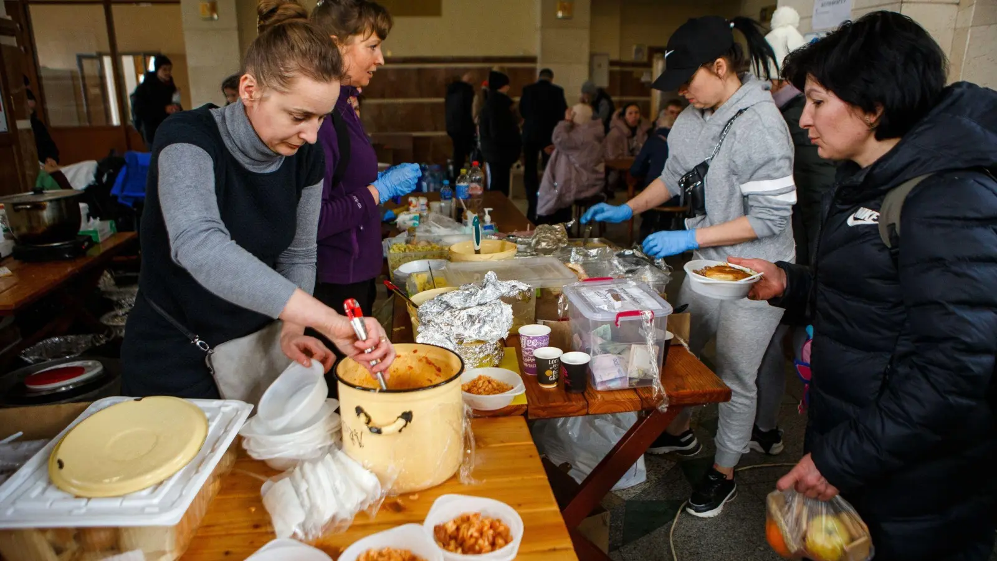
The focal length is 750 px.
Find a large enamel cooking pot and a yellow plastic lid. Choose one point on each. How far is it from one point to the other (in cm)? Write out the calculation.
Large enamel cooking pot: at (406, 417), depth ≈ 119.2 cm
Yellow plastic lid: at (129, 447), depth ≈ 111.9 cm
Difference across the image ≈ 40.5 cm
Depth difference = 119.2 - 111.9 = 7.3 cm
Straight-line distance = √(difference across the image² + depth difference²) = √(40.5² + 7.3²) = 41.2 cm
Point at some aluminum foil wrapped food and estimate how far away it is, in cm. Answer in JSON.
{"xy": [471, 320], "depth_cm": 169.1}
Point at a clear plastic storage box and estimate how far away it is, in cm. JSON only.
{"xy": [516, 272], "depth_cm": 217.6}
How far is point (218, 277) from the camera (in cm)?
126.1
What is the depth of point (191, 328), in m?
1.53
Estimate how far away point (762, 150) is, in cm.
210.4
